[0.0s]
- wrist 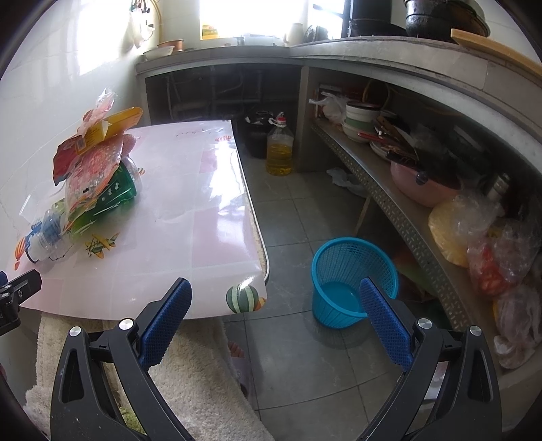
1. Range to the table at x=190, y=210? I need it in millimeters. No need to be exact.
I'd estimate 273 mm.
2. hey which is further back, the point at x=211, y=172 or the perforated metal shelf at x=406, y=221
My answer is the perforated metal shelf at x=406, y=221.
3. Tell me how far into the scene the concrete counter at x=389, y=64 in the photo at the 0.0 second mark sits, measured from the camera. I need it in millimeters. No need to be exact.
Maybe 302 mm.
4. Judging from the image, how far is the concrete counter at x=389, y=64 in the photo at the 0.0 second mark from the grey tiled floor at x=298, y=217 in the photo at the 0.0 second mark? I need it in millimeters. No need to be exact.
Estimated: 761 mm.
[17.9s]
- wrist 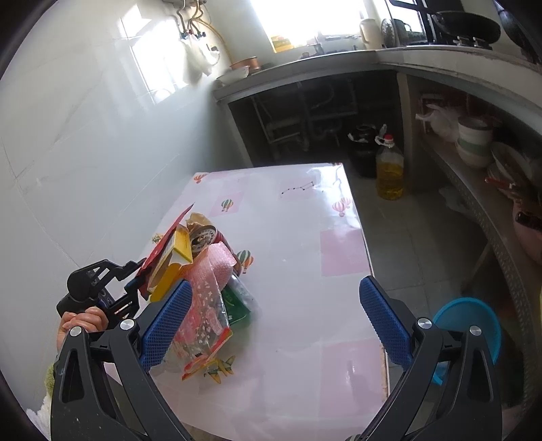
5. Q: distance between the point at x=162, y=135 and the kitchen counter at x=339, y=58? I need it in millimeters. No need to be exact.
Looks like 922 mm.
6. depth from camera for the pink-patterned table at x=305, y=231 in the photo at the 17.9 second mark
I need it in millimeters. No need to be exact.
The camera is 386 mm from the pink-patterned table at x=305, y=231 in the photo at the 17.9 second mark.
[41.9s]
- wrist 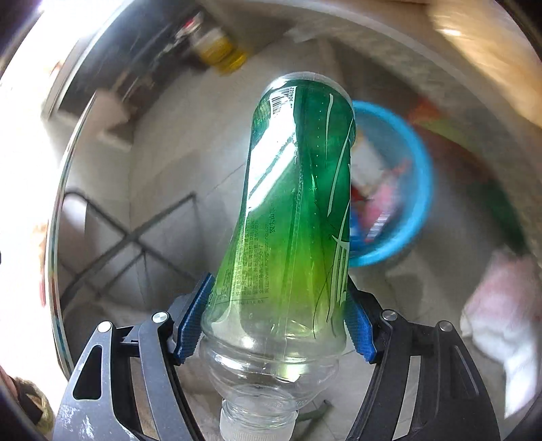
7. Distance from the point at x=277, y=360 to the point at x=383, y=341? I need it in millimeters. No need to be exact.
About 43 mm, straight-line.
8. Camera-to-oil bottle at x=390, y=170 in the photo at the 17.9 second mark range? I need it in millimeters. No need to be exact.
It's about 948 mm away.
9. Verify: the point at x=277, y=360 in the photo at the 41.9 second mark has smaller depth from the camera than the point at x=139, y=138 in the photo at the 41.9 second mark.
Yes.
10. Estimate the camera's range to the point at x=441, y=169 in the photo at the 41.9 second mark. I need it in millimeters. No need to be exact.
Maybe 368 mm.
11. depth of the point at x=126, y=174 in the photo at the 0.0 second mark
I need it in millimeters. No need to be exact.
I'd say 245 mm.
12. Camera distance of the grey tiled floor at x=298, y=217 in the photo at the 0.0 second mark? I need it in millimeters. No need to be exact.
981 mm.
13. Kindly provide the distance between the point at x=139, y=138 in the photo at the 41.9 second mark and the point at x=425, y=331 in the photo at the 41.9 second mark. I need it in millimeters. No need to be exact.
Approximately 1552 mm.
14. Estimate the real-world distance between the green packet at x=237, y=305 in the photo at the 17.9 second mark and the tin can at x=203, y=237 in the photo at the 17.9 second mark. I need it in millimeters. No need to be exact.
It comes to 120 mm.
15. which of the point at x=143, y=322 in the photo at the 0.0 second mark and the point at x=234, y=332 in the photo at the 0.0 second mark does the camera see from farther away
Looks like the point at x=234, y=332 in the photo at the 0.0 second mark.
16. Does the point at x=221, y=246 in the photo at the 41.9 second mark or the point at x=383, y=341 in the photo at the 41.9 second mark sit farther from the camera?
The point at x=221, y=246 in the photo at the 41.9 second mark is further away.
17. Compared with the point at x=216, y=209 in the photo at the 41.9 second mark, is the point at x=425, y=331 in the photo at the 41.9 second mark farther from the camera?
No.
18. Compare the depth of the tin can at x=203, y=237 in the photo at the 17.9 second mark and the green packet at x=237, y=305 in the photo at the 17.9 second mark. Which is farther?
The tin can is further.
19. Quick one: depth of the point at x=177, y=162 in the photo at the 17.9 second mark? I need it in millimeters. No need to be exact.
Approximately 763 mm.
